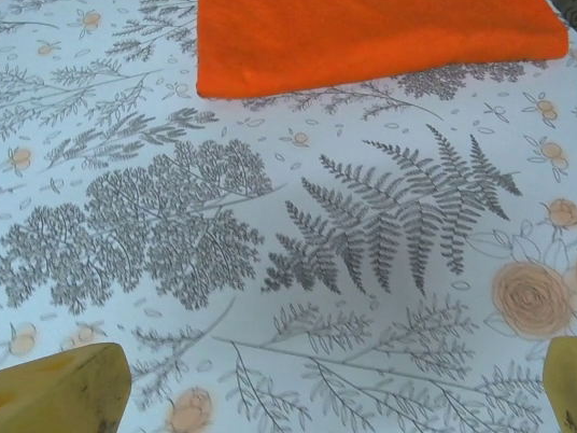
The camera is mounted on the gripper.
* **the orange cloth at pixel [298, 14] left-right relation to gripper:** Left
* **tool tip to the orange cloth along axis:** 25.4 cm
* **the orange cloth vertical displacement from end effector boresight, wrist camera:** Up 6.5 cm
